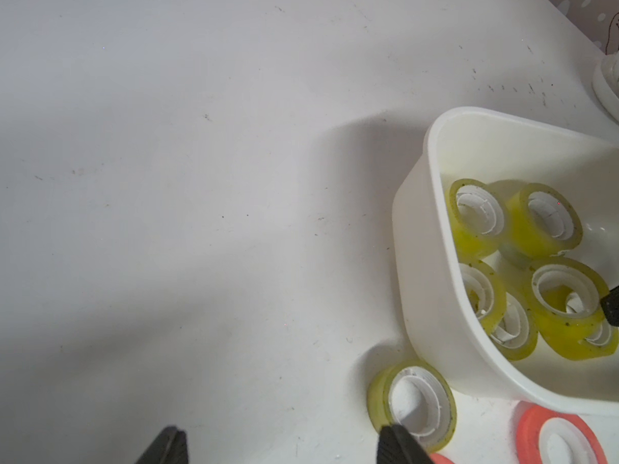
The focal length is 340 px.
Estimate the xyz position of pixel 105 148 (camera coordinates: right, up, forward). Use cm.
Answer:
(-13.1, 5.0, 21.2)

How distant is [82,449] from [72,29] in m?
0.27

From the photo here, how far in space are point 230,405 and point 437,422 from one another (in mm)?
109

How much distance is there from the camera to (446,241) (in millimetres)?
168

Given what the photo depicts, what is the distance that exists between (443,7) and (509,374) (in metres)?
0.42

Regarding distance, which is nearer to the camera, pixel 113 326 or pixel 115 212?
pixel 113 326

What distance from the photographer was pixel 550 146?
0.25m

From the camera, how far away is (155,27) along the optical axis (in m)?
0.28

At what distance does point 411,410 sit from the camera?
19.3 centimetres

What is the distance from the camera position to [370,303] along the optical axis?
0.713 ft

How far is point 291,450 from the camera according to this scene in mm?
166

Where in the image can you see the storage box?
(415, 243)

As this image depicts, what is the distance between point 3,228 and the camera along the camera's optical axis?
17.2cm

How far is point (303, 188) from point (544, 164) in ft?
0.58

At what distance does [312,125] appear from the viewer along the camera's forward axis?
0.28 meters

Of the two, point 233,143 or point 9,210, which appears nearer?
point 9,210

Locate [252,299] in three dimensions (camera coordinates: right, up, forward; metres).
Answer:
(-0.033, -0.037, 0.196)

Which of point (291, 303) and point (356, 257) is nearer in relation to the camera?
point (291, 303)
